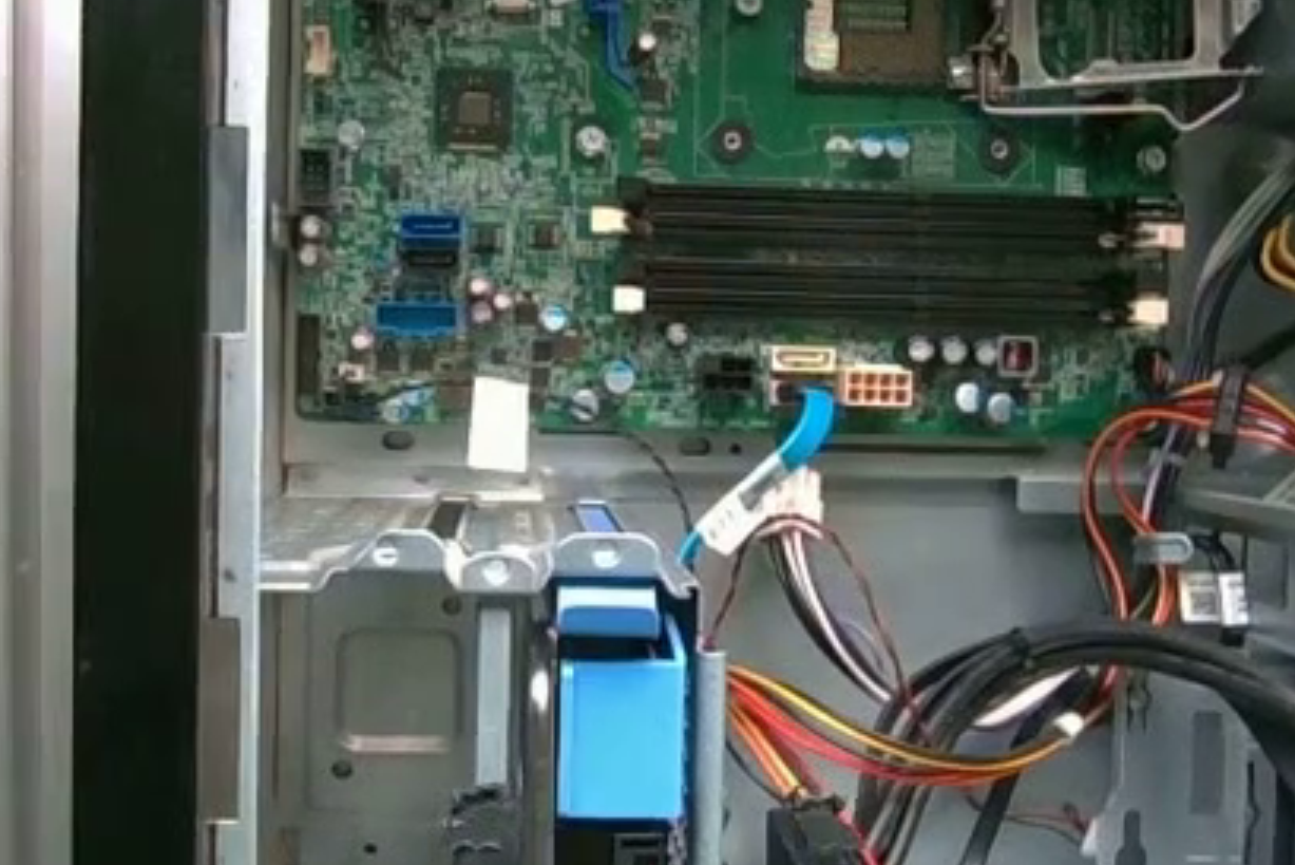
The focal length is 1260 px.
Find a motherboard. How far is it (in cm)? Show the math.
Pixel: (777, 7)
Edges: (300, 11), (1234, 37)
Size in the image = sqrt((1234 - 300)**2 + (37 - 11)**2) = 934 px
Physical size ~ 24.7 cm
Distance = focal length * physical size / size in the image = 1260 * 24.7 / 934 = 33.3 cm
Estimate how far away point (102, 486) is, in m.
0.19
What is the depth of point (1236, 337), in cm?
36.2
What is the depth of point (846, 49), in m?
0.34
